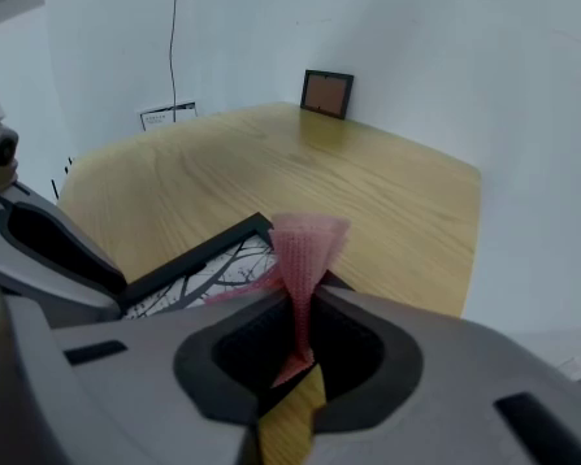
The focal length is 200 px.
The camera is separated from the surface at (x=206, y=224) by 18.2 cm.
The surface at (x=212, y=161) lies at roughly 26.3 cm from the camera.
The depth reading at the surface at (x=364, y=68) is 32.1 cm.
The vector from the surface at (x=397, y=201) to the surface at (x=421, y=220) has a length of 3.6 cm.
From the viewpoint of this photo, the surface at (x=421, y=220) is 18.9 cm away.
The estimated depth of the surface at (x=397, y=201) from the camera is 21.0 cm.
